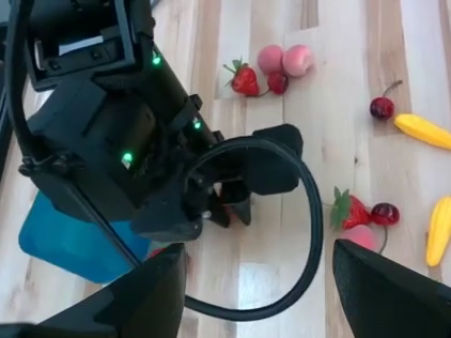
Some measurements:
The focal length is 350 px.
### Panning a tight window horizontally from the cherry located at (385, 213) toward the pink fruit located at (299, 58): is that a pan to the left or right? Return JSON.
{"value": "left"}

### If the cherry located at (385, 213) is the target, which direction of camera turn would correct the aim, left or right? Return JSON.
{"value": "right"}

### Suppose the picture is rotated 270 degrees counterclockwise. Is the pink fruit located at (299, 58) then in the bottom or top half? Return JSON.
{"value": "bottom"}

